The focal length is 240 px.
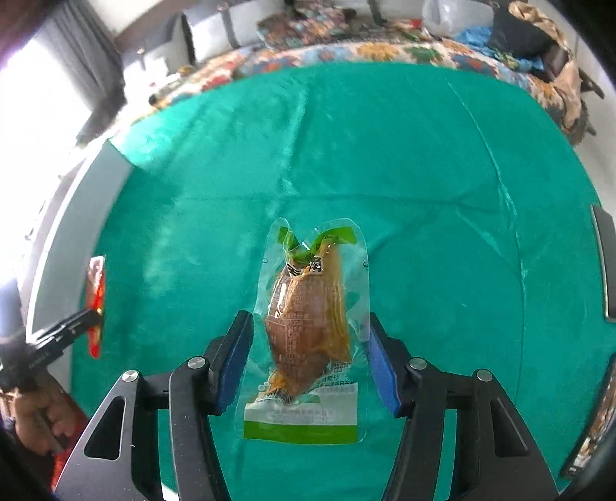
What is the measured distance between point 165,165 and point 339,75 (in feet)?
1.121

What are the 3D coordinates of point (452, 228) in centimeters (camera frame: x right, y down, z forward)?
(13.1, -2.5, 18.2)

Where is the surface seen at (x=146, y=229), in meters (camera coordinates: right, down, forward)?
(-0.221, -0.036, 0.277)

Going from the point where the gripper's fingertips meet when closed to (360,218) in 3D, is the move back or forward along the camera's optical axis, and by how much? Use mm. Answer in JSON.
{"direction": "forward", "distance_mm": 79}

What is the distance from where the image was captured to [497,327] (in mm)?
141

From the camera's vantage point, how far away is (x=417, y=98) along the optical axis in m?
0.266

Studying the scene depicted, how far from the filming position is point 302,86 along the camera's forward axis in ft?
1.098

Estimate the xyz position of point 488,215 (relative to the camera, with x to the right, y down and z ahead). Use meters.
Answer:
(0.176, -0.039, 0.178)

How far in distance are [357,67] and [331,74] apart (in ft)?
0.186

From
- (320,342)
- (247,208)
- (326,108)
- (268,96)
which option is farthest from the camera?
(268,96)

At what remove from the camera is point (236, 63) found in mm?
680

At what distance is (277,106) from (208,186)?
0.564 feet

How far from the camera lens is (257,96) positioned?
35.2 cm

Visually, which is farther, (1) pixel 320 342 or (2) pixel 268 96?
(2) pixel 268 96

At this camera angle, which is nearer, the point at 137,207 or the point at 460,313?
the point at 460,313

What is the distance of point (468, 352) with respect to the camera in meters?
0.141

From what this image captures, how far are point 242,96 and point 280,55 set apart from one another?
0.483 metres

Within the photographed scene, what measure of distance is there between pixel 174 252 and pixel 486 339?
1.049 ft

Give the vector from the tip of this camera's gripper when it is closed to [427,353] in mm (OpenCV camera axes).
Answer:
(90, 36, 21)

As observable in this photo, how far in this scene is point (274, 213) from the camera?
0.760 ft

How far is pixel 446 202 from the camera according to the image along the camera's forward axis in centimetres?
19.3

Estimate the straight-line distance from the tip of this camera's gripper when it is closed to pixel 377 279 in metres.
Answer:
0.080

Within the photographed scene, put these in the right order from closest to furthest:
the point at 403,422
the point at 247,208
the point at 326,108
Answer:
the point at 403,422
the point at 247,208
the point at 326,108

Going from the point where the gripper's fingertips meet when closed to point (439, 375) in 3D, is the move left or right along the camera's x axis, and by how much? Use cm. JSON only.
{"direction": "right", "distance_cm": 4.5}

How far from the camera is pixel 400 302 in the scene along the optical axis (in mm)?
171

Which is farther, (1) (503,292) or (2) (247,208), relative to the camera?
(2) (247,208)

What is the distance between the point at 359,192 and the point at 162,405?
0.220 m
